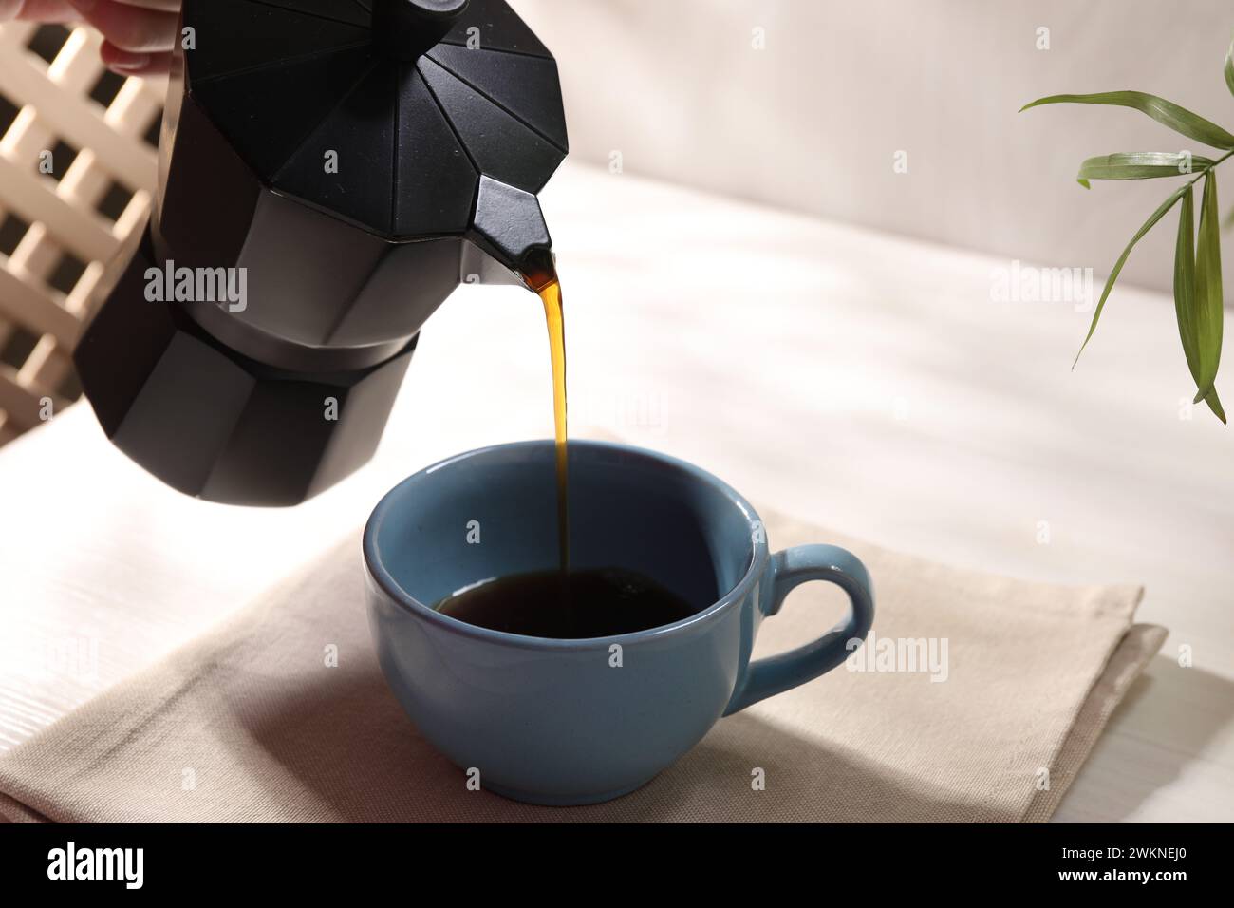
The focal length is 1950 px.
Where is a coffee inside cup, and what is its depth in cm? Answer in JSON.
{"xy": [569, 604], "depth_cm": 49.6}
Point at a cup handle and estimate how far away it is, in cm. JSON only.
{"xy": [827, 644], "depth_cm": 46.6}
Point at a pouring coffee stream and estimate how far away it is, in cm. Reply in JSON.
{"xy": [556, 351], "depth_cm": 46.9}
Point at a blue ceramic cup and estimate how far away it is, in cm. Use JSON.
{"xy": [597, 678], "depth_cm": 42.7}
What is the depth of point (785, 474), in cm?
64.2
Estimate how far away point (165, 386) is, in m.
0.480
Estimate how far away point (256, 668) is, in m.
0.499
